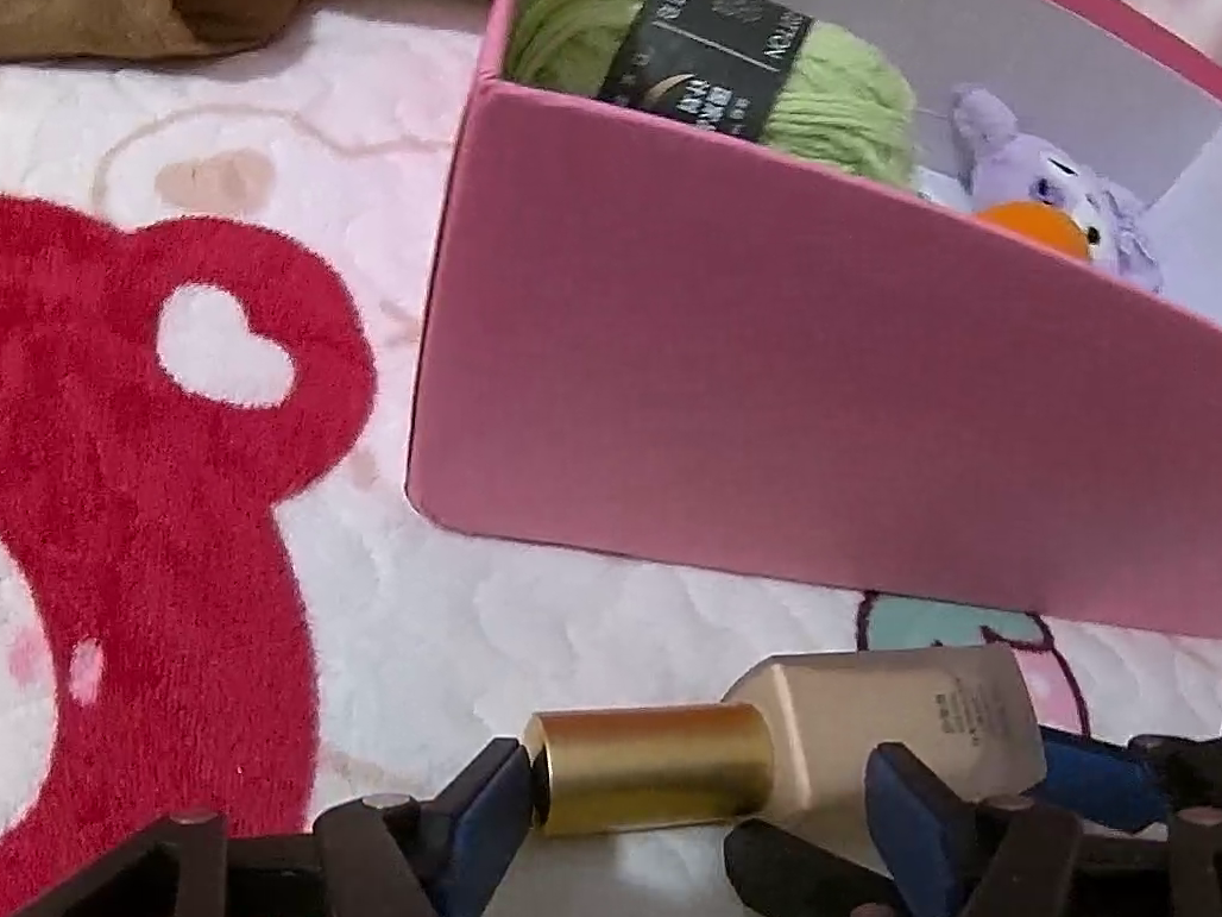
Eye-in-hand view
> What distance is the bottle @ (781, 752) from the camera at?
~16.6 cm
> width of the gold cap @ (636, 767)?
~2.2 cm
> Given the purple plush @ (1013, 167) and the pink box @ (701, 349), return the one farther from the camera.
the purple plush
